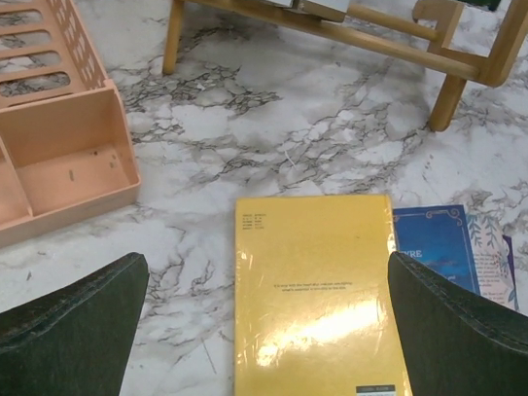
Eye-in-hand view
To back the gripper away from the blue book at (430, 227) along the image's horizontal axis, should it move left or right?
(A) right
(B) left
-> B
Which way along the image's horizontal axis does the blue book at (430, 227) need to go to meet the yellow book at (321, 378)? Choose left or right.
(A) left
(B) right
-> A
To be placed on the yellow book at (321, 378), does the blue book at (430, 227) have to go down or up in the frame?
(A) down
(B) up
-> A
